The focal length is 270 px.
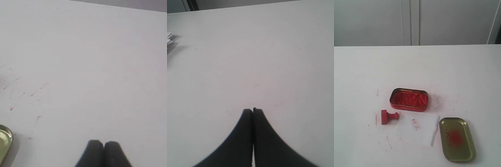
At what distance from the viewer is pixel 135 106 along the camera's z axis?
374mm

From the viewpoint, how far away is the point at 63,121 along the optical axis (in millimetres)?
347

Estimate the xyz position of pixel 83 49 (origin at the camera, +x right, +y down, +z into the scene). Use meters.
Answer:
(0.001, -0.061, 0.488)

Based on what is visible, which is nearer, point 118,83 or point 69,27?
point 118,83

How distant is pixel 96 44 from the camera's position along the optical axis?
1.649ft

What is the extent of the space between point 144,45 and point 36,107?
0.813ft

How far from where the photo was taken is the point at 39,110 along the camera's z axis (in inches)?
14.21

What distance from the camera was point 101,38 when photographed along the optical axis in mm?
522

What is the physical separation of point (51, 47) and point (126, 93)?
16.9cm

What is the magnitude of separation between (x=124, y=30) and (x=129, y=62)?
11.7 cm

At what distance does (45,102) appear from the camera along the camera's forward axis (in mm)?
373

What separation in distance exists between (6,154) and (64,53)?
0.219m

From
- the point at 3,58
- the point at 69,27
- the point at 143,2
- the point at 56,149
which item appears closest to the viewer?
the point at 56,149

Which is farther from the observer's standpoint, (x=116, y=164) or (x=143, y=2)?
(x=143, y=2)

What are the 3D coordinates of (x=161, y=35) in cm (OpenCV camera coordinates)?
(15.7, -9.7, 54.2)

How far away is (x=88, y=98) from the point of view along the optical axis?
0.384 meters

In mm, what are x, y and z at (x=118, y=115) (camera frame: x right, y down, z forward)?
(47, 42, 359)

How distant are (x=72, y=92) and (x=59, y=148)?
102 mm

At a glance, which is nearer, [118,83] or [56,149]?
[56,149]

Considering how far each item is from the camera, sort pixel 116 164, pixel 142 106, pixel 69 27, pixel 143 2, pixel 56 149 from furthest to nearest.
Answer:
pixel 143 2 → pixel 69 27 → pixel 142 106 → pixel 56 149 → pixel 116 164

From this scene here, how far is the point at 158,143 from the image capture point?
1.056ft

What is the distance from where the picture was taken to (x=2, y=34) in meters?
0.517

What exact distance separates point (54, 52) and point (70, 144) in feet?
0.664
